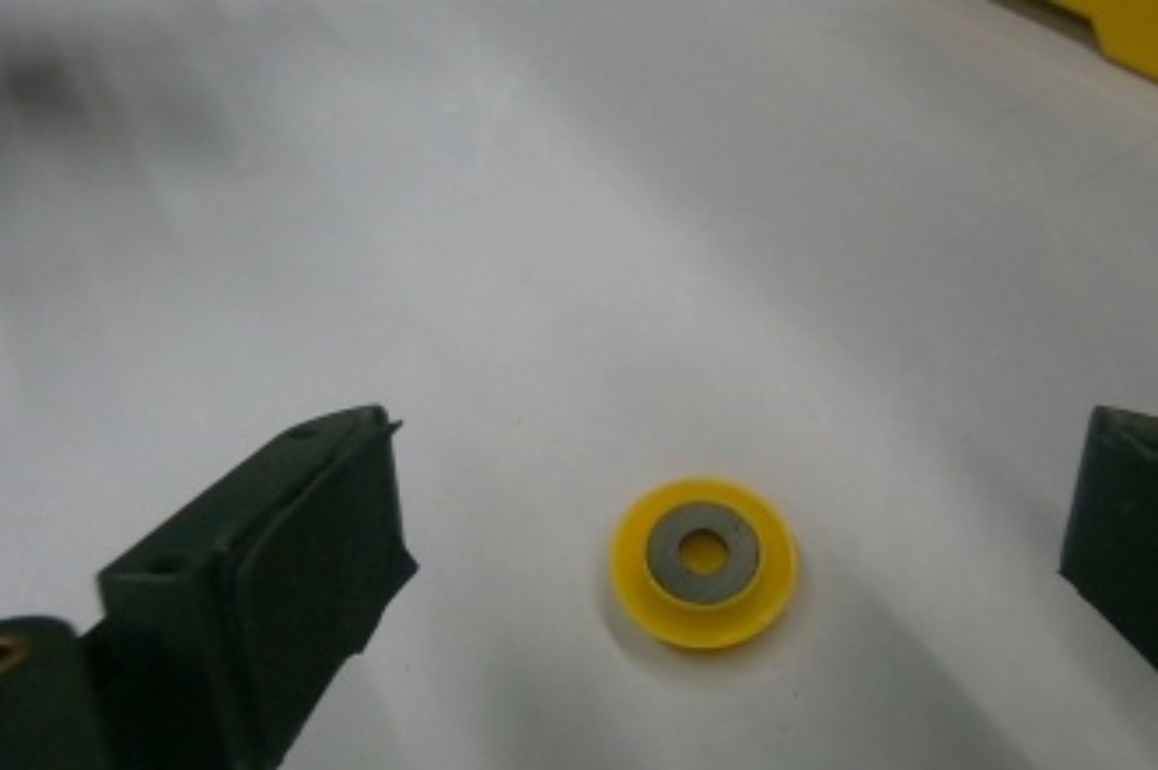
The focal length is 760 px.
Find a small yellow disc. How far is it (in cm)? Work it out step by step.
Position in the image: (711, 617)
Endpoints: (640, 500), (763, 624)
Size in pixels = sqrt((763 - 640)^2 + (624 - 500)^2) = 175 px
Real size: about 2.8 cm
Distance from the camera = focal length * real size / size in pixels = 760 * 2.8 / 175 = 12.2 cm
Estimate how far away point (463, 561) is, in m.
0.128
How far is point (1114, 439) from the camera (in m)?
0.086
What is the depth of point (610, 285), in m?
0.167
